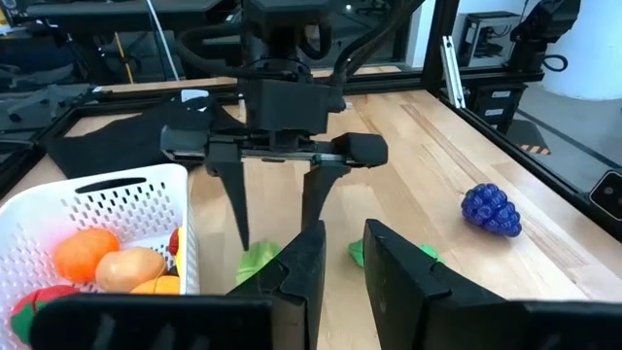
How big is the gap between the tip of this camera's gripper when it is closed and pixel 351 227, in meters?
0.256

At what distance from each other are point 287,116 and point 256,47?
0.208 ft

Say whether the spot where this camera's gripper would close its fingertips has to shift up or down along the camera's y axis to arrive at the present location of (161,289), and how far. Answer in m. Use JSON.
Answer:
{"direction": "down", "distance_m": 0.064}

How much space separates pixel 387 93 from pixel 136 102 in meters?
0.521

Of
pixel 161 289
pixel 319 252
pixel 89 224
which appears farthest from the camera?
pixel 89 224

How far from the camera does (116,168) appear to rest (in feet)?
1.404

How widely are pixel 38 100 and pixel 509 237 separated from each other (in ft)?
11.499

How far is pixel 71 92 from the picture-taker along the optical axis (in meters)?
2.703

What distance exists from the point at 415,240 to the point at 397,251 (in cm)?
28.4

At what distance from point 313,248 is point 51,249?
0.335 m

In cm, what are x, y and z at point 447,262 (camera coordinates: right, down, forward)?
(13.6, 8.5, 31.8)

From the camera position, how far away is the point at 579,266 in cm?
31.2

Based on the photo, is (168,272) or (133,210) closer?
(168,272)

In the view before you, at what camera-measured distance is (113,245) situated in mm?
303

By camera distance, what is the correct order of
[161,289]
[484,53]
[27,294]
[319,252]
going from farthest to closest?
[484,53] → [27,294] → [161,289] → [319,252]

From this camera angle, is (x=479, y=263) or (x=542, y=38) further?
(x=542, y=38)

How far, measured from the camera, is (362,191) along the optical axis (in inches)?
16.31

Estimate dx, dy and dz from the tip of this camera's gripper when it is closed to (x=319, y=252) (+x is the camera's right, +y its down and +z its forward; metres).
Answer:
(-0.009, -0.001, -0.031)

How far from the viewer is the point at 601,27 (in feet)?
8.318

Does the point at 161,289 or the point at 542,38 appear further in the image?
the point at 542,38

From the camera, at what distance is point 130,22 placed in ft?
2.728

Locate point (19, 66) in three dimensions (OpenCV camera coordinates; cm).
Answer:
(-226.3, -85.9, 240.1)

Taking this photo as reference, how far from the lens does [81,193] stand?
29.6 cm

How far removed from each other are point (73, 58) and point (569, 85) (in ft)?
14.079

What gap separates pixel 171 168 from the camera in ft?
1.008

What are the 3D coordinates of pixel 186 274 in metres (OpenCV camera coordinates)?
(-0.086, 0.065, 0.211)

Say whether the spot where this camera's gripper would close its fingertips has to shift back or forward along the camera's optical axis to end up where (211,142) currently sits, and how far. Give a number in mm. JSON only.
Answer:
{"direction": "forward", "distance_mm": 130}
